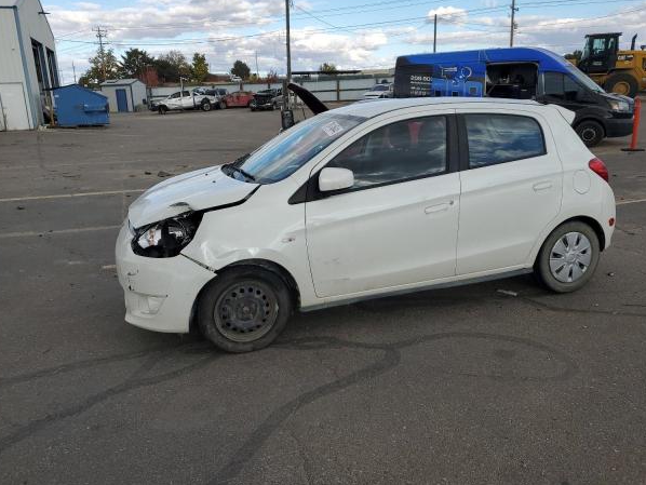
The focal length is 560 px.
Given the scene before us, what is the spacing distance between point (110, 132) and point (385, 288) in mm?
25349

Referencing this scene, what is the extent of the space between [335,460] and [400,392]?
734 mm

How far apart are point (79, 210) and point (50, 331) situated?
4.93 metres

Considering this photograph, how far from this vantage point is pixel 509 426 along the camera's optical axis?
2.97m

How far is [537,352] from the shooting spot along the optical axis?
379 cm

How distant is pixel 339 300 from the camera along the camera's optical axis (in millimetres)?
4042

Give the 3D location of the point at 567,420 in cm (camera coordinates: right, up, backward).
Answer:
(133, -97, -300)

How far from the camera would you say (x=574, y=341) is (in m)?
3.93

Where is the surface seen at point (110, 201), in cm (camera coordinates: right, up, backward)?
(-359, 69, -947)

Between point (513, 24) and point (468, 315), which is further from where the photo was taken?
point (513, 24)

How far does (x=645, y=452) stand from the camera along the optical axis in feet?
8.96

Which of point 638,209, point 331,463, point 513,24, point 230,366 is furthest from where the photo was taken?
point 513,24

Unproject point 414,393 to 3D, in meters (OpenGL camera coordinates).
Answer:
(0.55, -0.91, -3.32)

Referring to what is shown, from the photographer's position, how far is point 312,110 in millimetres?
6379

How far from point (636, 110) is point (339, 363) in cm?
1403

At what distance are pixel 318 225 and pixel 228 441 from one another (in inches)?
60.5

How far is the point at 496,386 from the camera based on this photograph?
3375mm

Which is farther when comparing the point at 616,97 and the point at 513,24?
the point at 513,24

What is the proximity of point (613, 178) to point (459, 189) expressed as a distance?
7865 millimetres

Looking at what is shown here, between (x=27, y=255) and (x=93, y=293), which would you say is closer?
(x=93, y=293)

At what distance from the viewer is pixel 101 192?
1035cm

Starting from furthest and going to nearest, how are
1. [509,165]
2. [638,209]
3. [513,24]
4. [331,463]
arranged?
[513,24] → [638,209] → [509,165] → [331,463]

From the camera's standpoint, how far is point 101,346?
405cm
